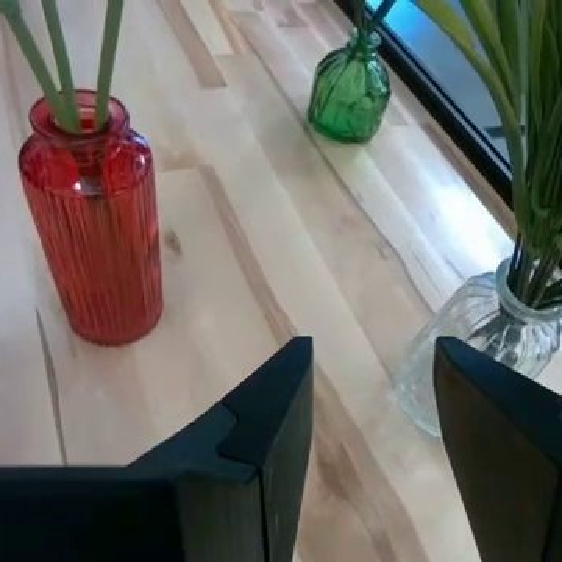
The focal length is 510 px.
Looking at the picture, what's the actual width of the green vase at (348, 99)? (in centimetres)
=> It measures about 6.3 cm.
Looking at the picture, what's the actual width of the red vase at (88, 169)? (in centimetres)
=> It measures about 5.1 cm.
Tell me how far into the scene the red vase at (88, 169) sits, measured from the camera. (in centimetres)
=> The red vase at (88, 169) sits about 20.1 cm away.
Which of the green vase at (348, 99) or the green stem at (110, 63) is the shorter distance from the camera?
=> The green stem is in front.
